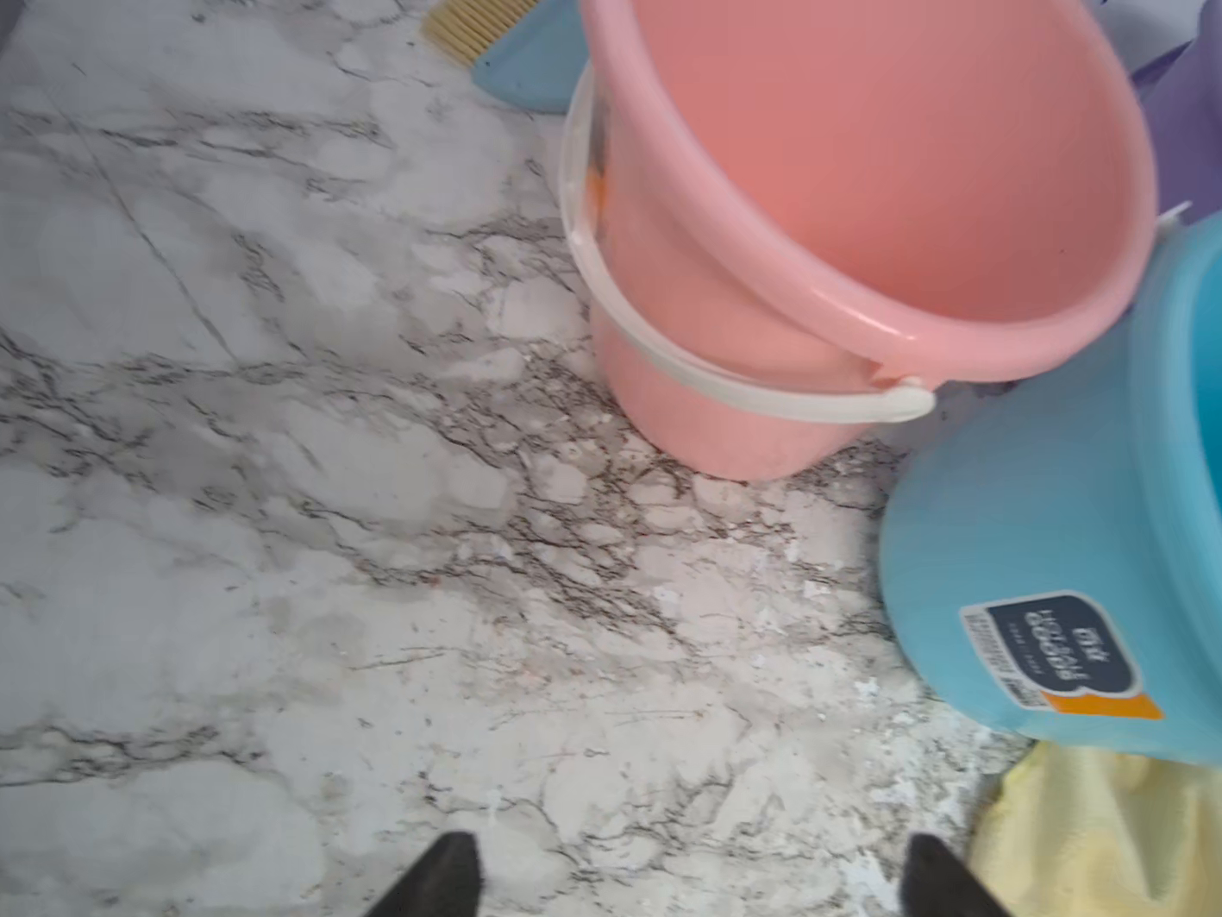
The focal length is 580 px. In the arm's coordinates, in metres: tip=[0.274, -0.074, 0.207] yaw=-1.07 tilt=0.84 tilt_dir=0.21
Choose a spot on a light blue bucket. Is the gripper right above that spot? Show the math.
Light blue bucket: at (1199, 537)
Spot straight below the gripper: (550, 778)
Gap right in the picture ≈ 0.147 m
Gap up in the picture ≈ 0.065 m
Picture right, in the arm's axes = (cos(yaw), sin(yaw)) = (cos(-1.07), sin(-1.07)) = (0.480, -0.877)
Picture up, in the arm's axes = (-sin(yaw), cos(yaw)) = (0.877, 0.480)
Move = gap right × picture right + gap up × picture up = 0.147 × (0.480, -0.877) + 0.065 × (0.877, 0.480) = (0.128, -0.098) m
New position = tip + move = (0.274, -0.074) + (0.128, -0.098) = (0.402, -0.172) m
Length of the move = √(0.128² + (-0.098)²) = 0.161 m
Lined up (within 0.02 m)? 0.161 ≥ 0.02, so no
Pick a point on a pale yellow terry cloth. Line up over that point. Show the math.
Pale yellow terry cloth: at (1147, 860)
Spot straight below the gripper: (550, 778)
Gap right in the picture ≈ 0.309 m
Gap up in the picture ≈ -0.041 m
Picture right, in the arm's axes = (cos(yaw), sin(yaw)) = (cos(-1.07), sin(-1.07)) = (0.480, -0.877)
Picture up, in the arm's axes = (-sin(yaw), cos(yaw)) = (0.877, 0.480)
Move = gap right × picture right + gap up × picture up = 0.309 × (0.480, -0.877) + (-0.041) × (0.877, 0.480) = (0.112, -0.291) m
New position = tip + move = (0.274, -0.074) + (0.112, -0.291) = (0.386, -0.365) m
Length of the move = √(0.112² + (-0.291)²) = 0.312 m
Already lined up (within 0.02 m)? 0.312 ≥ 0.02, so no
